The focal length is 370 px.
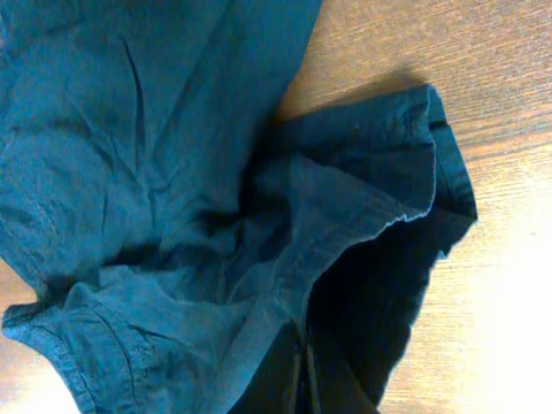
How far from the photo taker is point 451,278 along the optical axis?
26.0 cm

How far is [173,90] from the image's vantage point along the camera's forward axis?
12.38 inches

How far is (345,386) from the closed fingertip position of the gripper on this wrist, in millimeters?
34

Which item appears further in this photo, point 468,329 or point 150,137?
point 150,137

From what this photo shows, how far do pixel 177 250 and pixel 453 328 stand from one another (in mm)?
241

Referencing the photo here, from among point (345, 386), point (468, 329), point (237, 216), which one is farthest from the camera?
point (237, 216)

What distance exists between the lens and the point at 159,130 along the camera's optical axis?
32.8cm

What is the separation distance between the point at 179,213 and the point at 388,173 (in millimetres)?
186

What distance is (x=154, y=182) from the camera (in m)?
0.341

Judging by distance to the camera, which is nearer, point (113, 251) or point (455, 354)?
point (455, 354)

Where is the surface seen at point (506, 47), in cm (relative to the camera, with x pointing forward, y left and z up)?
(22.2, -14.5, 10.0)

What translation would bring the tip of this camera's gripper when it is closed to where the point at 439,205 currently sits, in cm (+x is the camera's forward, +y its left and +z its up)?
(15.4, -10.6, 3.6)

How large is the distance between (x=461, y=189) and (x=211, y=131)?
19.7 centimetres

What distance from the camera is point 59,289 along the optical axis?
433 millimetres

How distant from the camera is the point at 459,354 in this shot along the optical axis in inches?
10.49

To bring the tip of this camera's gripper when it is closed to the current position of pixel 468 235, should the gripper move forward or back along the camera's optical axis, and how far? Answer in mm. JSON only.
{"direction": "forward", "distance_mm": 152}

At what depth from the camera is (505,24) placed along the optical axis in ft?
0.723

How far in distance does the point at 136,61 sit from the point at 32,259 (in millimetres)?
263

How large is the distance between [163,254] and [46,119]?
175 millimetres

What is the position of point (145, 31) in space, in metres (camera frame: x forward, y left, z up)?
(0.312, 0.106, 0.144)

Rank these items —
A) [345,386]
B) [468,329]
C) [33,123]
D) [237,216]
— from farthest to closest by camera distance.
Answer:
1. [33,123]
2. [237,216]
3. [468,329]
4. [345,386]

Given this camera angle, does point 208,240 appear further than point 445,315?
Yes

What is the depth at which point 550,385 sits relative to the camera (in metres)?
0.243

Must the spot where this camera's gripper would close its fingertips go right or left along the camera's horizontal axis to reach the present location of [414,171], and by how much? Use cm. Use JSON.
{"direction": "right", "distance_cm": 8.5}

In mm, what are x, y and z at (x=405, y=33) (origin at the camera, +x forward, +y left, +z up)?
(247, -88, 118)

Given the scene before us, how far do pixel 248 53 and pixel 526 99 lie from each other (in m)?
0.195

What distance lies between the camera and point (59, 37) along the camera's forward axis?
0.347m
